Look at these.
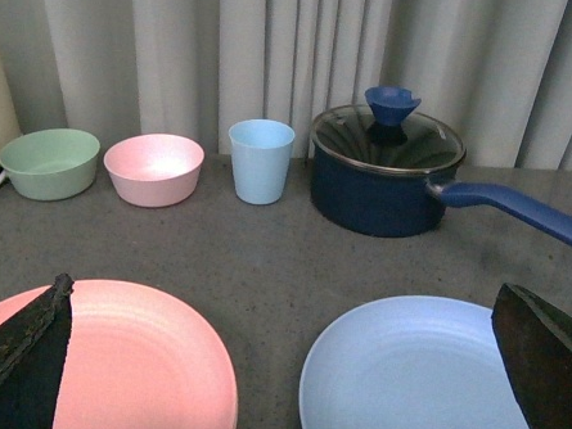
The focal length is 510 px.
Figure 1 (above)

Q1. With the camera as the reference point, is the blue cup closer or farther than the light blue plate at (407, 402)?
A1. farther

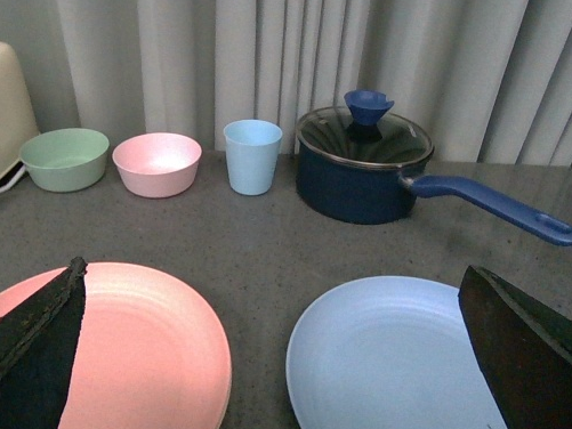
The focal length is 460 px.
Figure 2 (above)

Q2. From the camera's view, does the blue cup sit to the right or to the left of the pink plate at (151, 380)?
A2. right

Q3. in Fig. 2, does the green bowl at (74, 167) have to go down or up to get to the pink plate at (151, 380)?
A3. down

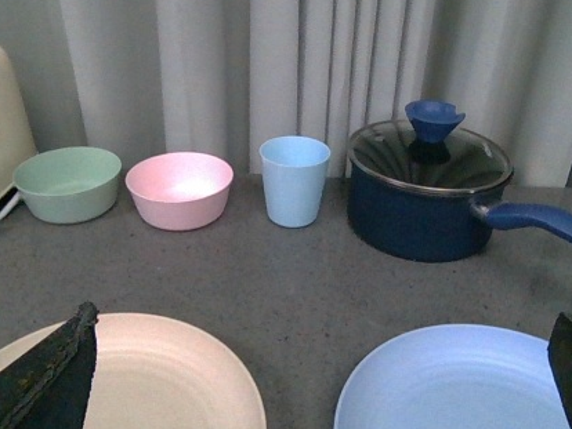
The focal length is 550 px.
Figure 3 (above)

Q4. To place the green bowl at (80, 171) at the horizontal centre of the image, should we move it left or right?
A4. right

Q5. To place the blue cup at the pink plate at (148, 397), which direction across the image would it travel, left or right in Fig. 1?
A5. left

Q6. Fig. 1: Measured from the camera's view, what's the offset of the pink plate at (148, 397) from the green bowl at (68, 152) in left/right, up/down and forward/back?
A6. right: 6.0 inches, then down: 7.6 inches, then back: 11.6 inches

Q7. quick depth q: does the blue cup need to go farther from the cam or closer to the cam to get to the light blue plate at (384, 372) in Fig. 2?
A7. closer

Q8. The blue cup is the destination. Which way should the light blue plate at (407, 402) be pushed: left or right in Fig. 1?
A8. left

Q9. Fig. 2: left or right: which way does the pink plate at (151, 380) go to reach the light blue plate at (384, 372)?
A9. right

